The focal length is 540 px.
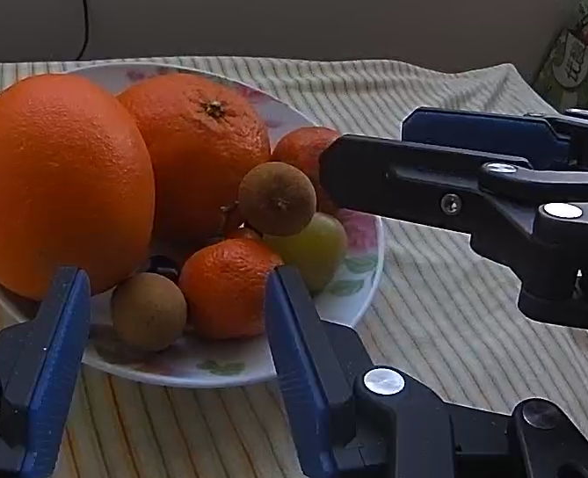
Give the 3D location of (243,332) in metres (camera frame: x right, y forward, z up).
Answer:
(-0.016, 0.177, -0.031)

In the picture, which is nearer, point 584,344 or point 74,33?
point 584,344

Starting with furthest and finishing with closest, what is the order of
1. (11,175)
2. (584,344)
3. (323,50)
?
(323,50) > (584,344) > (11,175)

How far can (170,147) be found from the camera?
19.1cm

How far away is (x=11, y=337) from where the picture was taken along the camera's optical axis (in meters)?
0.088

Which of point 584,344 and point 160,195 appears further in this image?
point 584,344

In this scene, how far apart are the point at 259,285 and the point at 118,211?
52 millimetres

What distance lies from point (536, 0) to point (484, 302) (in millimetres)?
659

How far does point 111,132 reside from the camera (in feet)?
0.493

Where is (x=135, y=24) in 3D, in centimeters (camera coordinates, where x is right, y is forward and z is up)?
(-15.8, 50.4, 21.9)

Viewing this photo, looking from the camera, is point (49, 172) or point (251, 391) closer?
point (49, 172)

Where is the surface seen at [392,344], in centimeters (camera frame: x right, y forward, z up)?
(4.5, 23.7, -4.8)

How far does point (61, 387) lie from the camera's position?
0.085m

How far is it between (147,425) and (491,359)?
160 mm

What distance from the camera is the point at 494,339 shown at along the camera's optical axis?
256mm

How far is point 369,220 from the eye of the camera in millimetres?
240

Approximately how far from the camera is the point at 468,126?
178mm

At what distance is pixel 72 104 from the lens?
0.476 ft

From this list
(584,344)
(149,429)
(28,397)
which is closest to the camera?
(28,397)

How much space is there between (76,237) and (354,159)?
7.8 cm

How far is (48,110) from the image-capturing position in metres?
0.140

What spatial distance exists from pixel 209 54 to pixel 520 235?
21.01 inches

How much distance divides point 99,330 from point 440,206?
0.114m
